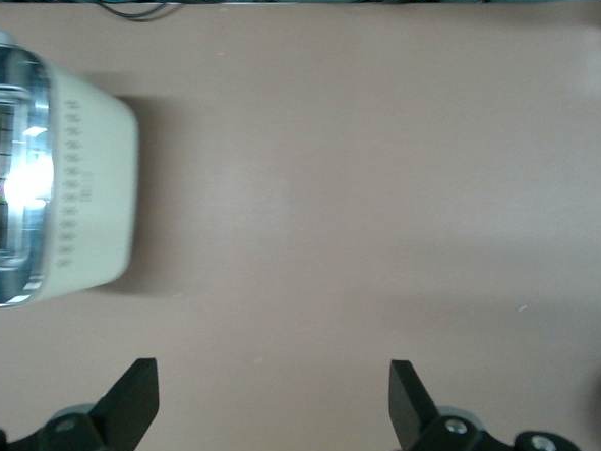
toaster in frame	true
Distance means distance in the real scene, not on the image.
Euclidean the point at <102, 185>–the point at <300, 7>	331 millimetres
